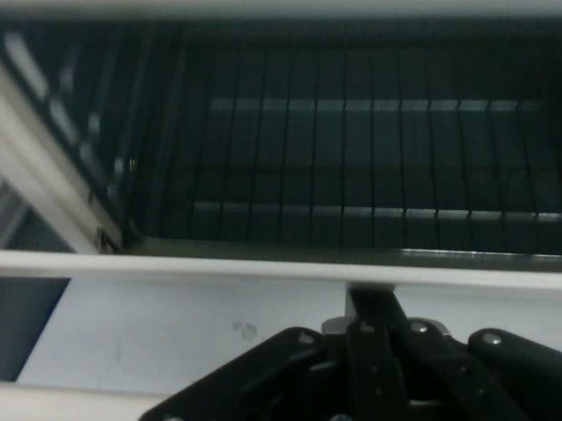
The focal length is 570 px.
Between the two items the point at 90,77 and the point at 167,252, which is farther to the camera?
the point at 167,252

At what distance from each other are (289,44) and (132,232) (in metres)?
0.244

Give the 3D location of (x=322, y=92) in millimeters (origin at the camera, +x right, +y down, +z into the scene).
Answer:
(39, -109, 526)

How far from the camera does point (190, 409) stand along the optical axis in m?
0.109

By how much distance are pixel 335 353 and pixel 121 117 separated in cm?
32.6

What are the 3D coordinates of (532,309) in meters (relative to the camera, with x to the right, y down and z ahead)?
(0.185, 0.073, 0.424)

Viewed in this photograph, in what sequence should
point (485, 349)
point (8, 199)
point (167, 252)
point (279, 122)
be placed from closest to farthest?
point (485, 349), point (167, 252), point (279, 122), point (8, 199)

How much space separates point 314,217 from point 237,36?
8.43 inches

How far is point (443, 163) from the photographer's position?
484mm

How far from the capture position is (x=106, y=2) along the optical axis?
200 mm

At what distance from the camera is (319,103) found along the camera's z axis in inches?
20.51

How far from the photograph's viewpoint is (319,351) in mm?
131

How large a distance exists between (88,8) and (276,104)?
0.328 meters

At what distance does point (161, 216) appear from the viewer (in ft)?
1.554

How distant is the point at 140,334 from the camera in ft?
1.425

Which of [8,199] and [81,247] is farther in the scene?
[8,199]

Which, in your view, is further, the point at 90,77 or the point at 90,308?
the point at 90,308

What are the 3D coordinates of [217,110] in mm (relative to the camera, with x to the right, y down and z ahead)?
(-58, -92, 523)

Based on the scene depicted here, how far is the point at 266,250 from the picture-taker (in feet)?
1.425

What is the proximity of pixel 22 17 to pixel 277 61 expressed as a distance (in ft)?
1.163

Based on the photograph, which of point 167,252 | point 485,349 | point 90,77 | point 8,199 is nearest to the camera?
point 485,349

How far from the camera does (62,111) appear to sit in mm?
331

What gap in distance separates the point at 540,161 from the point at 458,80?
0.105 meters
